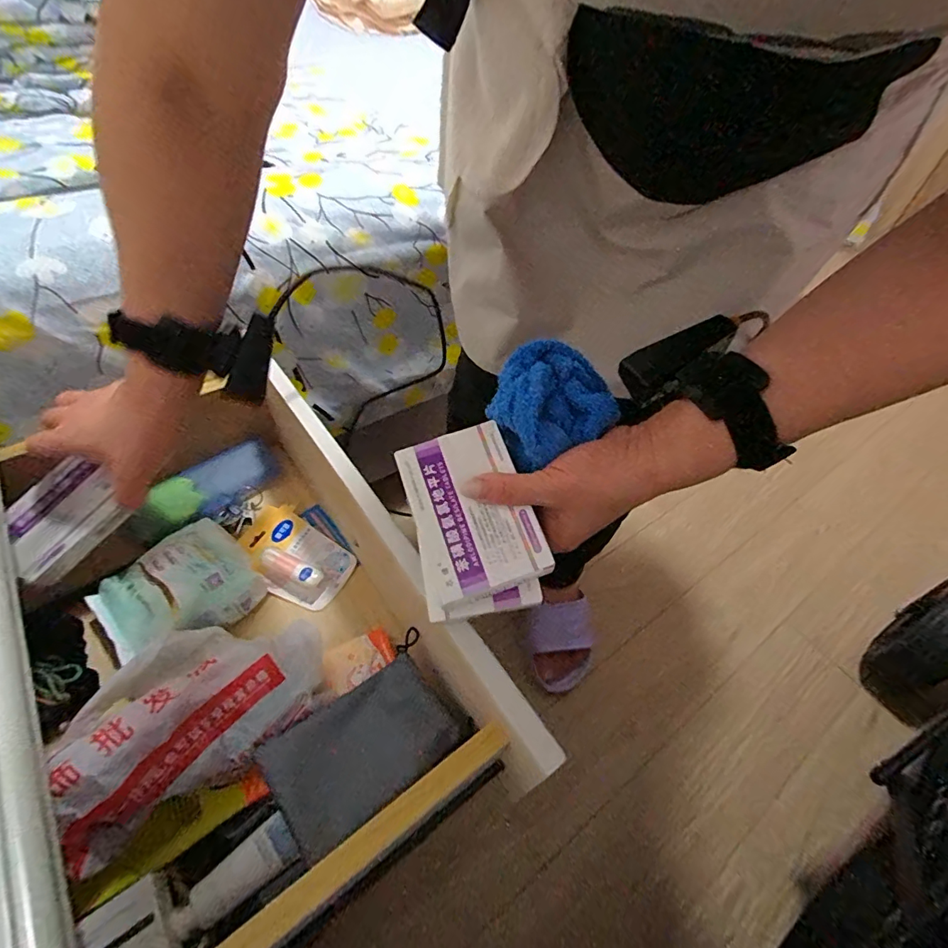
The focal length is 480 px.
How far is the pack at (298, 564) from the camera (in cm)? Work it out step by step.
Edge pixels: (246, 527), (338, 593)
True span ~ 10.8 cm
Apparent span = sqrt((338 - 246)**2 + (593 - 527)**2) = 113 px
Distance from the camera = focal length * true span / apparent span = 480 * 10.8 / 113 = 45.9 cm
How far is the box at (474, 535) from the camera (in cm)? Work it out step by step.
Edge pixels: (460, 430), (500, 612)
True span ~ 11.9 cm
Apparent span = sqrt((500 - 460)**2 + (612 - 430)**2) = 186 px
Distance from the camera = focal length * true span / apparent span = 480 * 11.9 / 186 = 30.7 cm
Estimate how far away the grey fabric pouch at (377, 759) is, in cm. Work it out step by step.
Edge pixels: (281, 813), (434, 688)
True span ~ 13.8 cm
Apparent span = sqrt((434 - 281)**2 + (813 - 688)**2) = 198 px
Distance from the camera = focal length * true span / apparent span = 480 * 13.8 / 198 = 33.5 cm
